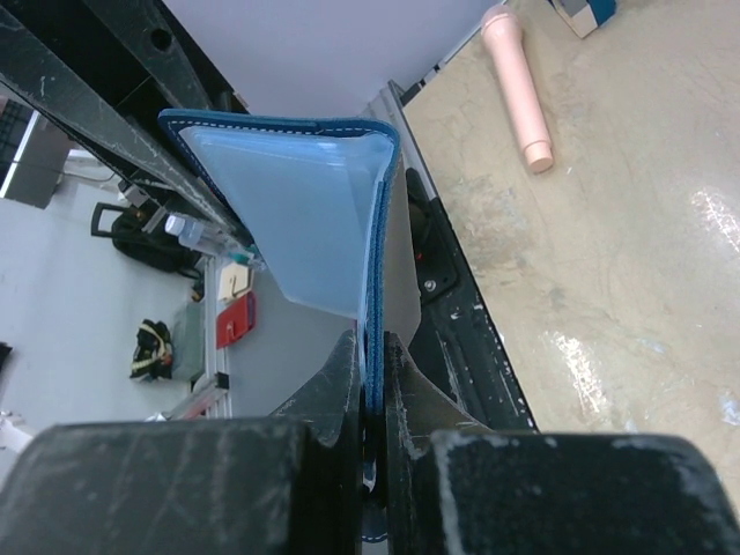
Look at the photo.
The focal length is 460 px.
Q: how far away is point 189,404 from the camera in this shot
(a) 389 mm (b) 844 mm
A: (b)
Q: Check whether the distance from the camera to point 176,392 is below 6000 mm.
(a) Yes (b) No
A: (a)
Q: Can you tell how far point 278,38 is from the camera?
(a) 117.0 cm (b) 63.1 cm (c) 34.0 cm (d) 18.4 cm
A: (b)
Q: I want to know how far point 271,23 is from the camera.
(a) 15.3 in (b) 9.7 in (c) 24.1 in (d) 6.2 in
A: (c)
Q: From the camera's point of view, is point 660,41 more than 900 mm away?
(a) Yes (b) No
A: (b)
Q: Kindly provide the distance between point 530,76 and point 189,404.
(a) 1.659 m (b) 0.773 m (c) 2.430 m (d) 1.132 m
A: (b)
